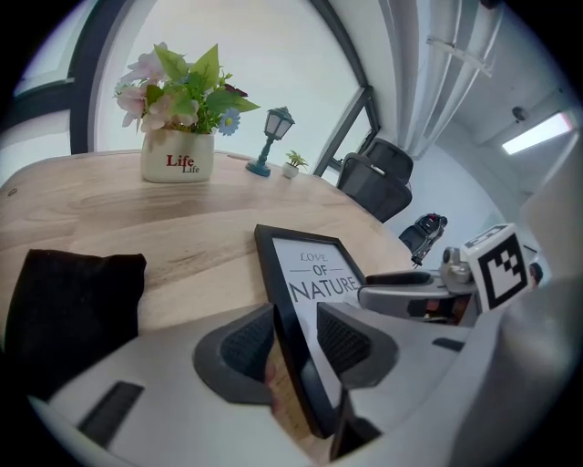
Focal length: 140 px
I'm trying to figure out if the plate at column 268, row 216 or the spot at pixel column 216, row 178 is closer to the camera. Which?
No plate in view, so I can't say.
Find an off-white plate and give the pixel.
I can't find the off-white plate in this picture.
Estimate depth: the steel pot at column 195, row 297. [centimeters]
The camera can't see the steel pot from here.
